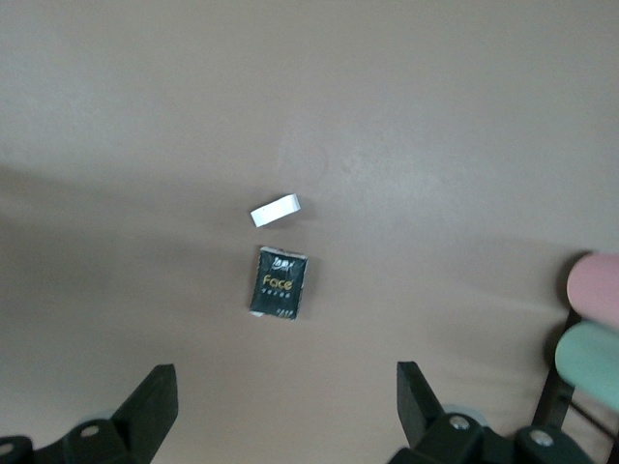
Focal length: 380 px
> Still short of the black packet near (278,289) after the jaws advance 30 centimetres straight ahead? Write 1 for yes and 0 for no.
0
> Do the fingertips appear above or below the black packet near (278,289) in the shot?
The fingertips appear below the black packet near (278,289) in the shot.
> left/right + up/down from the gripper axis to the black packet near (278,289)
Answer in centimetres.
Go 2.4 centimetres to the left and 3.0 centimetres down.
